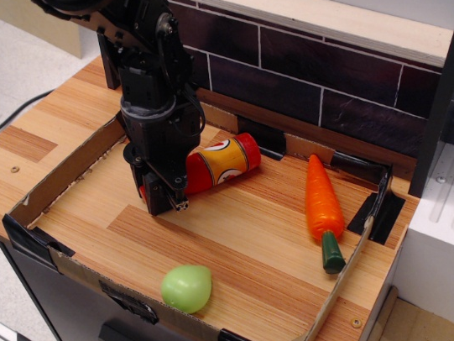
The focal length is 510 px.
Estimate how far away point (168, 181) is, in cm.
37.4
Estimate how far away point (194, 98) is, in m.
0.378
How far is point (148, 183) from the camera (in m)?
0.393
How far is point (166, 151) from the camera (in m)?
0.392
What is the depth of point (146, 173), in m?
0.434
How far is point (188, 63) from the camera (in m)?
0.366
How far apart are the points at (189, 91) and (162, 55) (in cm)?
6.0
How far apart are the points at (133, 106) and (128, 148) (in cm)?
6.5
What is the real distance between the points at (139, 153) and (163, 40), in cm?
10.7
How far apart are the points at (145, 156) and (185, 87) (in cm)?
6.0
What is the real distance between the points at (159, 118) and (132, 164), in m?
0.076
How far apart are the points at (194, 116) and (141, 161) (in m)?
0.070
